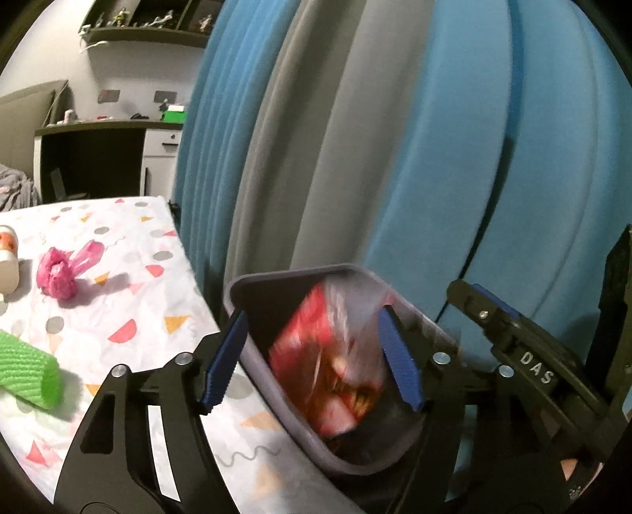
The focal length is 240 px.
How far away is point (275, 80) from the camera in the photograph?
318mm

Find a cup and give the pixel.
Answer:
(8,257)

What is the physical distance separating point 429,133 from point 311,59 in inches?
8.55

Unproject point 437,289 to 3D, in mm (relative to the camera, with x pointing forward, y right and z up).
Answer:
(276, 159, -47)

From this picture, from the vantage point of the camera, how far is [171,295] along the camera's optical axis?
242 millimetres

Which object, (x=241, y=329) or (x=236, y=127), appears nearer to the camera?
(x=241, y=329)

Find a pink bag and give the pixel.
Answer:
(59,269)

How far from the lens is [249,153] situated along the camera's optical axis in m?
0.424

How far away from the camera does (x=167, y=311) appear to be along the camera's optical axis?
0.723ft

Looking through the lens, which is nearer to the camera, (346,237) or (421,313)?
(421,313)

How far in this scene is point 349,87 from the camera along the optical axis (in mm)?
273

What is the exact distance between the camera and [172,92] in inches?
48.59

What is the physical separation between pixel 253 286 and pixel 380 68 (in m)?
0.322

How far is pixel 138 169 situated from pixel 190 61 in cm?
95.1

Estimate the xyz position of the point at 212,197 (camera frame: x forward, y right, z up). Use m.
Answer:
(0.569, -0.256, 0.141)

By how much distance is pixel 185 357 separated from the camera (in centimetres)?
7.0

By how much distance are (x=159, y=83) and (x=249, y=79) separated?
1471 millimetres

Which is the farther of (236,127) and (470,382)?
(236,127)

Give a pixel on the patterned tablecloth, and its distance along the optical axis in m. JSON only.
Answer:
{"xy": [130, 316], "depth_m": 0.191}

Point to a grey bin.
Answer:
(277, 380)

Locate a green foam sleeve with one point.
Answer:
[28, 372]

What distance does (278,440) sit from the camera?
0.470ft
